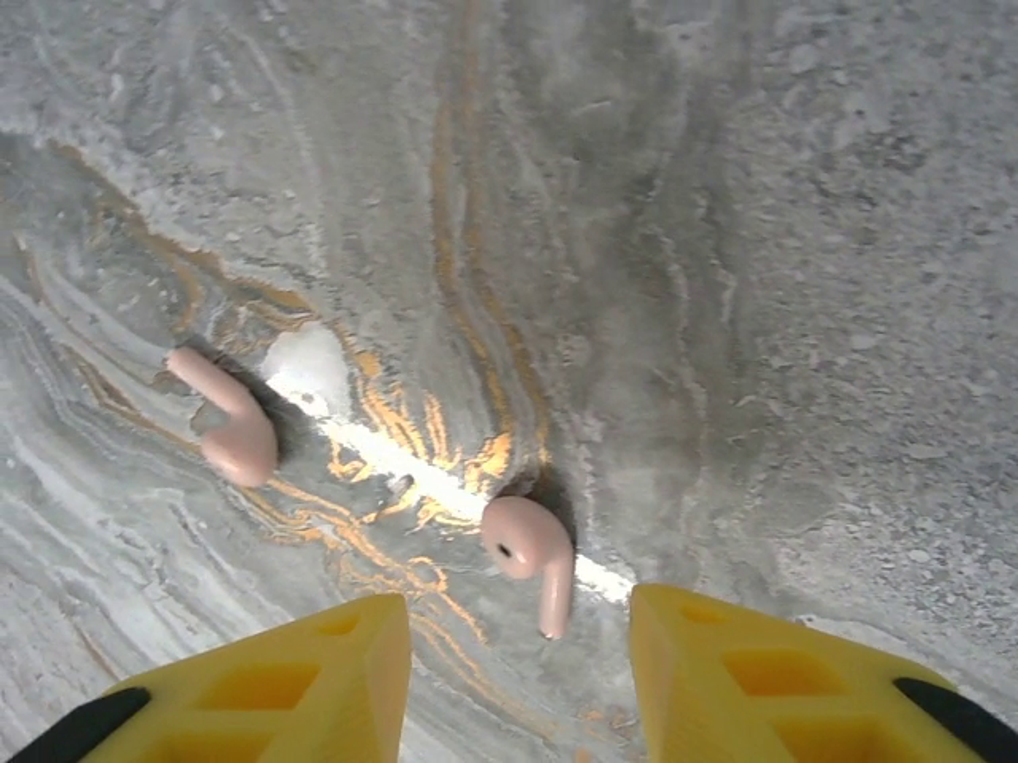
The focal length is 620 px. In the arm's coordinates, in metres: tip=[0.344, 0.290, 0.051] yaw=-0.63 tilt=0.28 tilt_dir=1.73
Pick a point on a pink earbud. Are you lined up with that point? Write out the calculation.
Pink earbud: pixel (530, 549)
Going straight down, the gripper lands at: (544, 539)
Gap right in the picture: about -0.002 m
Gap up in the picture: about -0.001 m
Picture right, in the arm's axes = (cos(yaw), sin(yaw)) = (cos(-0.63), sin(-0.63)) = (0.808, -0.589)
Picture up, in the arm's axes = (-sin(yaw), cos(yaw)) = (0.589, 0.808)
Move = gap right * picture right + gap up * picture up = -0.002 * (0.808, -0.589) + (-0.001) * (0.589, 0.808) = (-0.002, 0.000) m
New position = tip + move = (0.344, 0.290) + (-0.002, 0.000) = (0.342, 0.290) m
Length of the move = sqrt((-0.002)^2 + 0.000^2) = 0.002 m
Lined up (within 0.02 m)? 0.002 < 0.02, so yes
